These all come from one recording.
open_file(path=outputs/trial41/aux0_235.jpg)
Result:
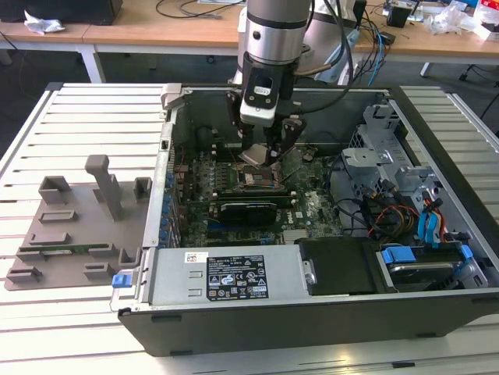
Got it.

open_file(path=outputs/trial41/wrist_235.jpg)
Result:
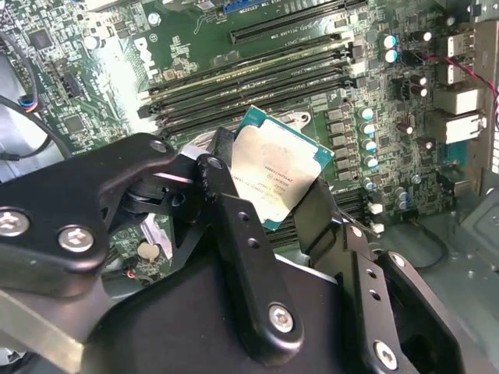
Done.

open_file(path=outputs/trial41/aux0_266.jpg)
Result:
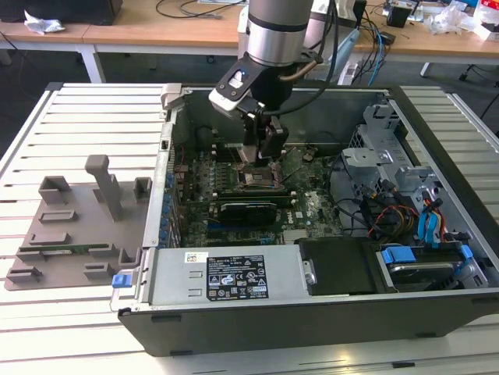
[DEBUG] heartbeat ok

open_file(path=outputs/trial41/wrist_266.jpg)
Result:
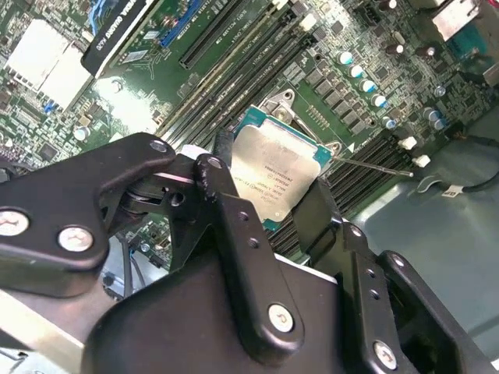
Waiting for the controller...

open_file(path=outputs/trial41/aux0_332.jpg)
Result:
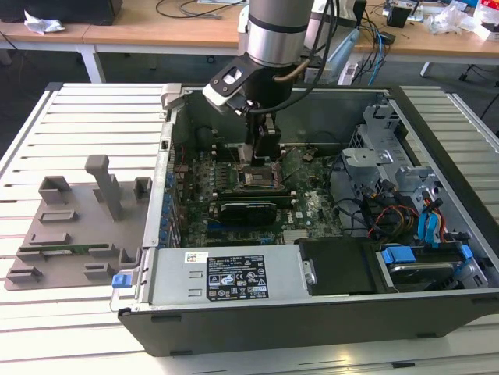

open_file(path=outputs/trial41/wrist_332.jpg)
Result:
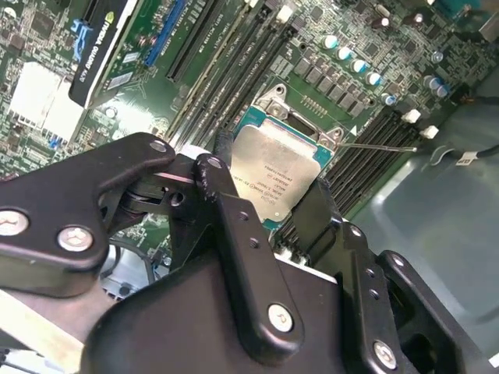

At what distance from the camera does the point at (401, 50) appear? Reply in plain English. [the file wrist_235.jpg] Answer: Roughly 8.6in from the viewpoint.
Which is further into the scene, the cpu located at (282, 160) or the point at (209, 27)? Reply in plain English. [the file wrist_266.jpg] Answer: The point at (209, 27), by depth.
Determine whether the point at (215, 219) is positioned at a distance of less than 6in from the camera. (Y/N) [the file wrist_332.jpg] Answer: Y
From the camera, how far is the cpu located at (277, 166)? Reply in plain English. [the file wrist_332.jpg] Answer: I'd say 5.6in.
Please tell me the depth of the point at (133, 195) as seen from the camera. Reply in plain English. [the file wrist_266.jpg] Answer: About 3.9in.
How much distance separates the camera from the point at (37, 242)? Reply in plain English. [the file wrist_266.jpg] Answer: I'd estimate 2.2in.
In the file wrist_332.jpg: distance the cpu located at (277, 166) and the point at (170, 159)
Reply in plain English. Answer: Straight line: 2.2in.
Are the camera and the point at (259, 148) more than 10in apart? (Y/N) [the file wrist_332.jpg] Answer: N
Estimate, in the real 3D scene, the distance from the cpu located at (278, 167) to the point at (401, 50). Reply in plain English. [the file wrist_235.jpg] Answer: I'd say 5.9in.
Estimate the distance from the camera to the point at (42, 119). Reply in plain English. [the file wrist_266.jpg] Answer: Maybe 9.2in.
